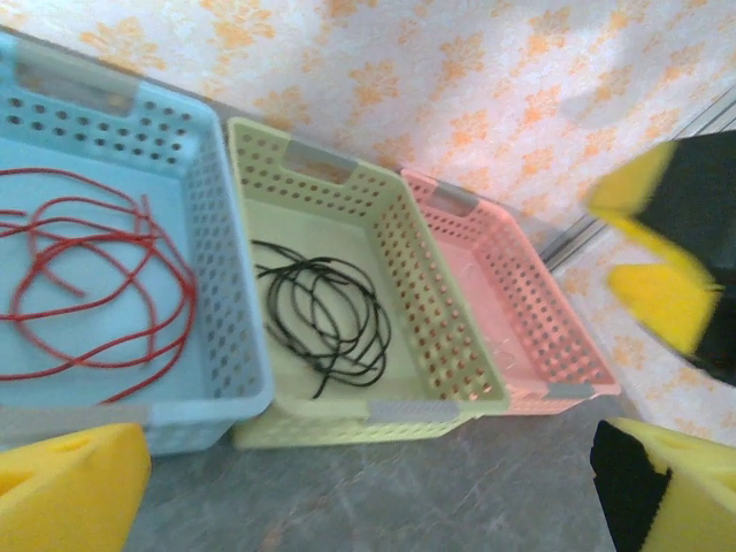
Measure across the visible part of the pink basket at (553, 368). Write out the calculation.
Actual span ≈ 29.4 cm
Edge pixels: (472, 195), (567, 408)
Apparent span = √((567 − 472)² + (408 − 195)²) = 233 px
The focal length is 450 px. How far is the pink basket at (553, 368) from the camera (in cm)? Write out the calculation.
Distance from the camera = focal length × actual span / apparent span = 450 × 29.4 / 233 = 56.8 cm
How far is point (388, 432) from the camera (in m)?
0.35
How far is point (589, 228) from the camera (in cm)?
75.4
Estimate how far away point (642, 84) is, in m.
0.56
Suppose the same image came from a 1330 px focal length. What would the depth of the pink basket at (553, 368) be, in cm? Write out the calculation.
Distance from the camera = focal length × actual span / apparent span = 1330 × 29.4 / 233 = 167.8 cm
